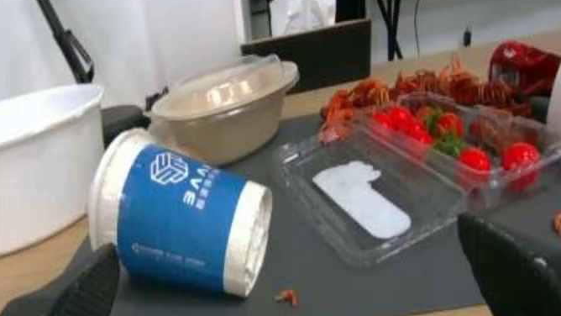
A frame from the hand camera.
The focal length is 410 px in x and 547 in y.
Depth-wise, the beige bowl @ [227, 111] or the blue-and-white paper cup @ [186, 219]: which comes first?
The blue-and-white paper cup
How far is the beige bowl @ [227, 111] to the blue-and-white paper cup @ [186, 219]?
188 mm
